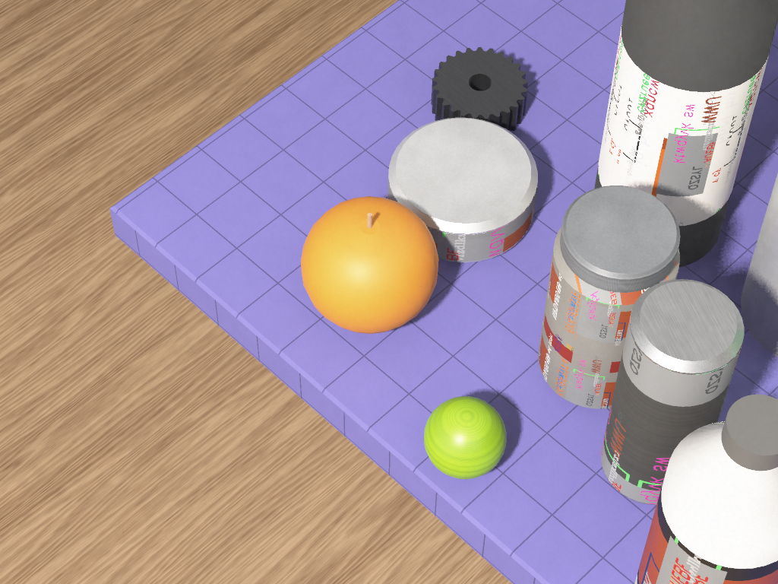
Please check if the ball's width goes beyond 0.055 m.
Answer: no
dist the ball at (465, 437) to the jar at (602, 287)?
Answer: approximately 0.105 m
In terms of depth, which comes first from the camera: the jar or the can at (466, 186)?
Answer: the jar
Looking at this photo, what's the depth of the ball?
Answer: approximately 0.880 m
